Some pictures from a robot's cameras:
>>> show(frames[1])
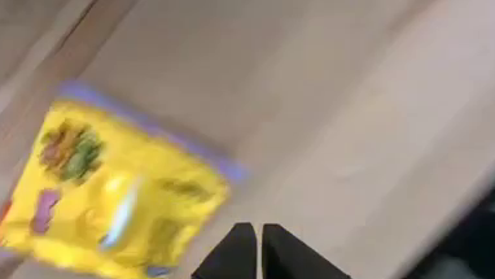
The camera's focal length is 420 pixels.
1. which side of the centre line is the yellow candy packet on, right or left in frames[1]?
Left.
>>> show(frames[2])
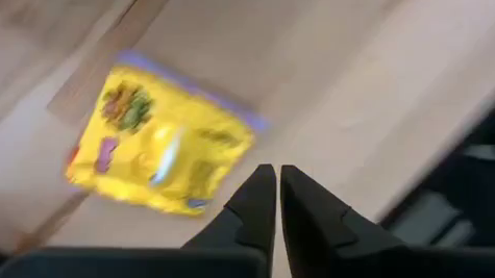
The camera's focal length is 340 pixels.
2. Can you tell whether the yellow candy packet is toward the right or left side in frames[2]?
Left.
